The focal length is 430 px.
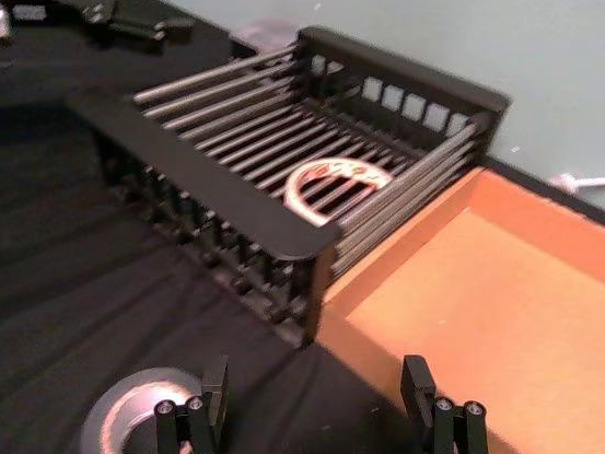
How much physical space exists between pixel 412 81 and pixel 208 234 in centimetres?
21.8

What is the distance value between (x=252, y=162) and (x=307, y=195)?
0.064m

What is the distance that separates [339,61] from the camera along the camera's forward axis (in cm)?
41.3

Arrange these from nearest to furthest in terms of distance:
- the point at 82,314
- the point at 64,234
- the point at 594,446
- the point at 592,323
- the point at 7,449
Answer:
the point at 7,449
the point at 594,446
the point at 82,314
the point at 592,323
the point at 64,234

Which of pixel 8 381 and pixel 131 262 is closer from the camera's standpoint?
pixel 8 381

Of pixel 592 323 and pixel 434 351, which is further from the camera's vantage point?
pixel 592 323

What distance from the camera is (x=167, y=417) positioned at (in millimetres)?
149

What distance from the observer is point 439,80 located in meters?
0.363

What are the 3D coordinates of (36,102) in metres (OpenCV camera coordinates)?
(-0.282, -0.132, 0.456)

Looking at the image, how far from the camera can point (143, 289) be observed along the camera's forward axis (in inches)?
11.03

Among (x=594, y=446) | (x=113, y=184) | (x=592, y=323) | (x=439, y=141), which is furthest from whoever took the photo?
(x=439, y=141)

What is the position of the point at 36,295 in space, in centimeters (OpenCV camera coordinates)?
(-16.8, 4.4, 26.9)

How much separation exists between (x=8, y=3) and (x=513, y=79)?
0.421 meters

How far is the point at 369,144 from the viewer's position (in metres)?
0.420

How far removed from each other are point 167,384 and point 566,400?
0.221 metres

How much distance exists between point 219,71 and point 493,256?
0.269m

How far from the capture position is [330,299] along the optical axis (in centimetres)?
23.8

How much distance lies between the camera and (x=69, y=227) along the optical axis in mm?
318

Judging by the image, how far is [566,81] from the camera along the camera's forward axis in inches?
15.04

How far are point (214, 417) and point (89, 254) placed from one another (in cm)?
19.5

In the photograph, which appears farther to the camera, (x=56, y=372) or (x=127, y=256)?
(x=127, y=256)

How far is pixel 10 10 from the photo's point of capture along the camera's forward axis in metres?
0.303

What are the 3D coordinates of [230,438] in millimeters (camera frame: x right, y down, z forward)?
(-36, 107, 213)
